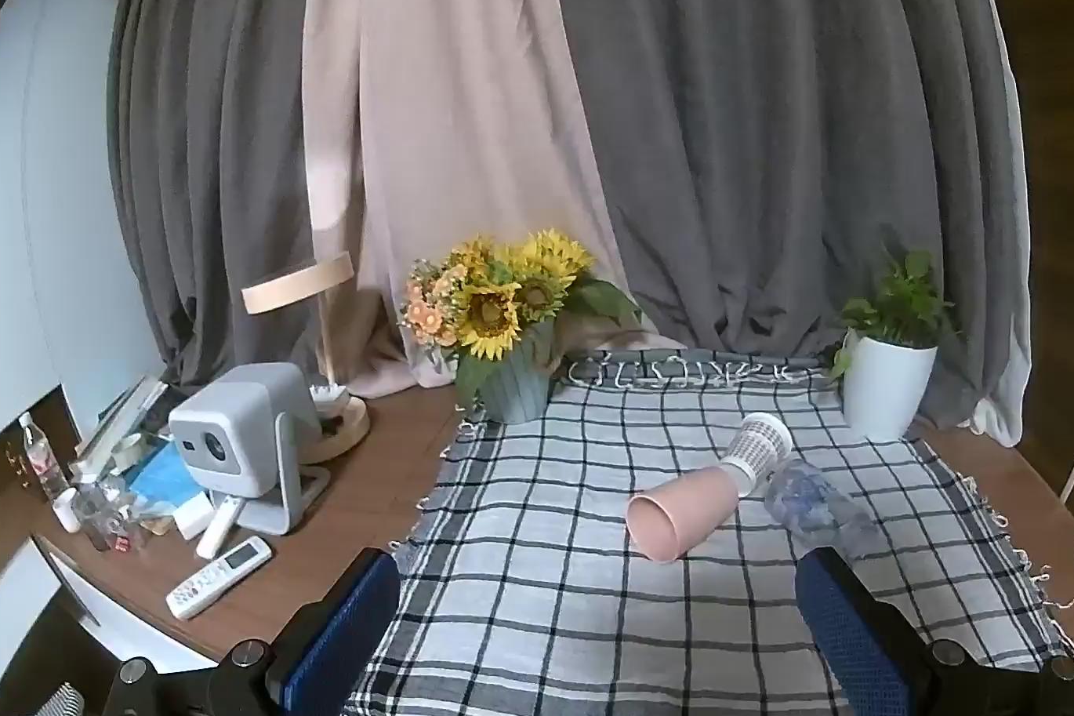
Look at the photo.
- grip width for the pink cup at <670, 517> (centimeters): 6.8
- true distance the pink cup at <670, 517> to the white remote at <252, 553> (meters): 0.492
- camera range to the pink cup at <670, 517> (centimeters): 43.2
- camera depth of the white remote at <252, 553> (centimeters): 45.8
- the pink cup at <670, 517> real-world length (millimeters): 122
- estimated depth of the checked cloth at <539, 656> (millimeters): 374
